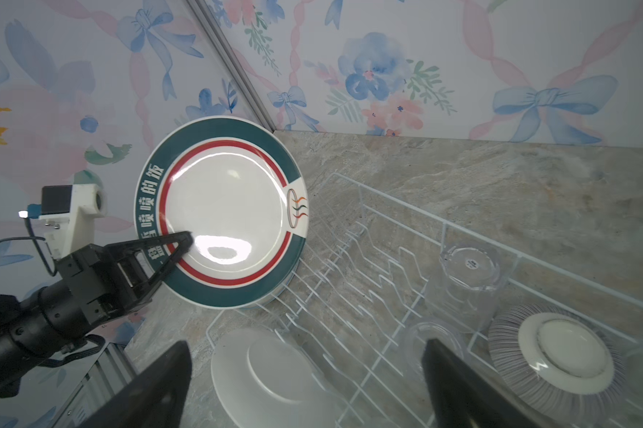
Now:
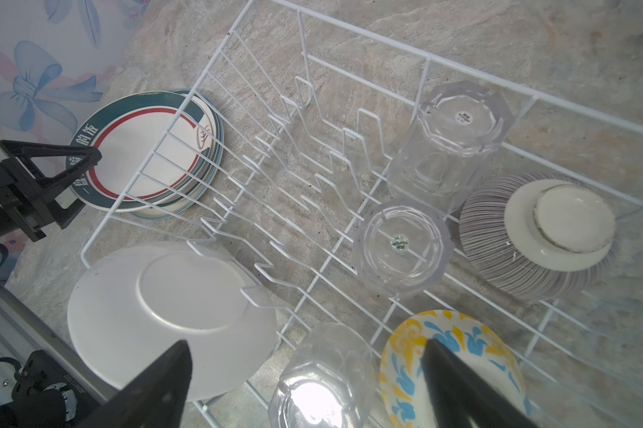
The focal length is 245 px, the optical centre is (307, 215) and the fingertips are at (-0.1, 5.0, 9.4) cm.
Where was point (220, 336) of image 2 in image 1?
[299, 408]
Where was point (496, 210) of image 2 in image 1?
[512, 333]
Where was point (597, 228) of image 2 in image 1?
[591, 358]
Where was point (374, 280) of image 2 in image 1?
[418, 384]
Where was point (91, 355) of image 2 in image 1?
[231, 408]
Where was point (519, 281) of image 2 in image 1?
[542, 399]
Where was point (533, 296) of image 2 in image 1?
[561, 417]
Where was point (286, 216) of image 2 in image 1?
[345, 318]
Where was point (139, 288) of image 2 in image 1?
[249, 361]
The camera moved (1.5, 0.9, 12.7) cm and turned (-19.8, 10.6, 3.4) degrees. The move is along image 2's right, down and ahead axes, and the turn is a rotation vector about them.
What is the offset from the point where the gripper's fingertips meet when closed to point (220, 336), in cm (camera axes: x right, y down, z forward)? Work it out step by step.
In image 1: (299, 408)
Lens distortion: small
Corrected for the turn = (299, 408) rotated by (19.8, -10.6, -3.4) degrees = (265, 300)
Parallax in x = 265 - 220 = 45 px
Pixels from centre = 265 - 307 = -42 px
Depth = (focal length · move right - pixels from centre · move ahead) / parallax = (245 · 1.5 - (-42) · 12.7) / 45 = (367.5 - (-533.4)) / 45 = 900.9 / 45 = 20.0 cm
Right of the camera ≈ -7.0 cm
Down from the camera ≈ 9.3 cm
Offset = (right, down, depth) - fingertips = (-7.0, 9.3, 20.0) - (-0.1, 5.0, 9.4) = (-6.9, 4.3, 10.6) cm
Between the fingers? no
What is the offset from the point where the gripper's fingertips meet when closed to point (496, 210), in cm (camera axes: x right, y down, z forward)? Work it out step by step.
In image 1: (512, 333)
Lens distortion: small
Corrected for the turn = (512, 333) rotated by (19.8, -10.6, -3.4) degrees = (435, 224)
Parallax in x = 435 - 496 = -61 px
Pixels from centre = 435 - 307 = 128 px
Depth = (focal length · move right - pixels from centre · move ahead) / parallax = (245 · 1.5 - 128 · 12.7) / (-61) = (367.5 - 1625.6) / (-61) = -1258.1 / (-61) = 20.6 cm
Right of the camera = (x - centre x) · depth / focal length = (496 - 307) · 20.6 / 245 = 15.9 cm
Down from the camera = (y - centre y) · depth / focal length = (210 - 215) · 20.6 / 245 = -0.4 cm
Offset = (right, down, depth) - fingertips = (15.9, -0.4, 20.6) - (-0.1, 5.0, 9.4) = (16.0, -5.4, 11.2) cm
Between the fingers? no
